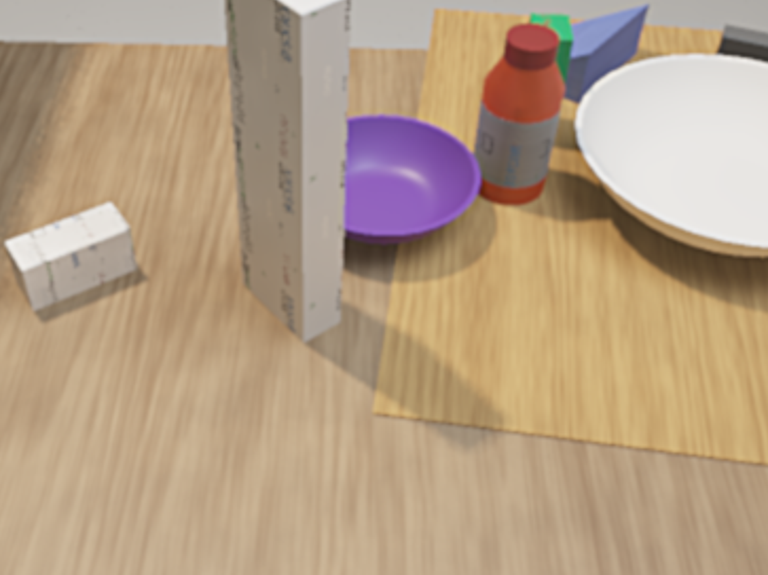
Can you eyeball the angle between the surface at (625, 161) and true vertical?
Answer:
60 deg
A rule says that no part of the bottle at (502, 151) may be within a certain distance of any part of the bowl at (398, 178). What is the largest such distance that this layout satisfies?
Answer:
0.004 m
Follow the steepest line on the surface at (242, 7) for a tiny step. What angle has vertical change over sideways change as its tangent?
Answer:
90 deg
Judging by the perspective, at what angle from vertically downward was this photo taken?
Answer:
45 deg
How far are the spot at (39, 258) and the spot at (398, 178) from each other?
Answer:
0.233 m
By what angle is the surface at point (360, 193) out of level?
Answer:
0 deg
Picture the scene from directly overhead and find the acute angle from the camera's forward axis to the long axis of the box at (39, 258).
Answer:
52 deg
